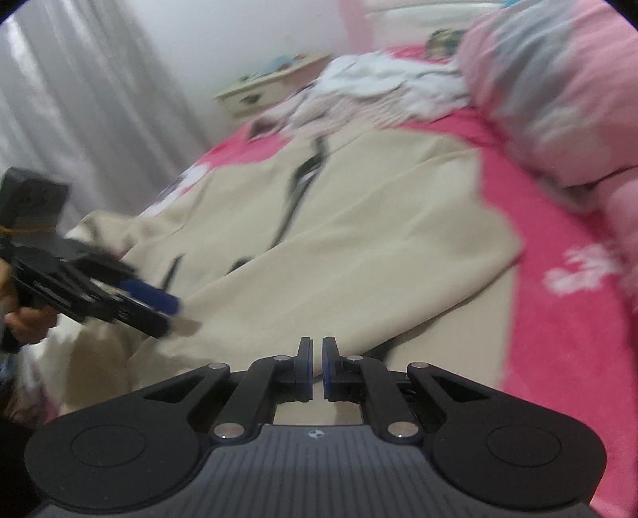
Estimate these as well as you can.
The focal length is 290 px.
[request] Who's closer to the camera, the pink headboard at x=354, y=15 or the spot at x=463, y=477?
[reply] the spot at x=463, y=477
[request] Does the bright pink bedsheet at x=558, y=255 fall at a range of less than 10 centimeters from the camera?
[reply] no
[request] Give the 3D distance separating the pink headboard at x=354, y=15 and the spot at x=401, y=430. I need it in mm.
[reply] 1470 millimeters
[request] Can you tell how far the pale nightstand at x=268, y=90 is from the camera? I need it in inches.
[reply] 46.4 inches
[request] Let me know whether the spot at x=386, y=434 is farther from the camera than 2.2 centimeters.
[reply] yes
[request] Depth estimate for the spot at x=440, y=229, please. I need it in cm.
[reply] 24.3 centimeters
